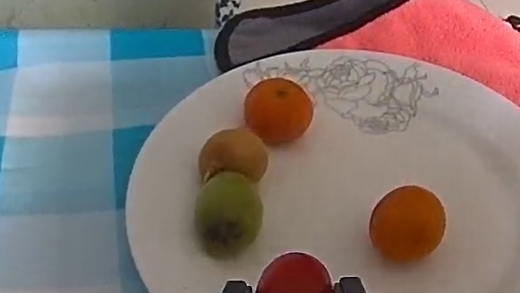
Operator: Which side edge of the image does the green fruit seen at column 231, row 210 manage to be nearer to than the orange seen at column 404, row 229, right or left?
Robot: left
Operator: If the green fruit seen at column 231, row 210 started tipping sideways toward the orange seen at column 404, row 229, which side of the green fruit seen at column 231, row 210, left or right as the camera sees it, would need a brace?
Robot: right
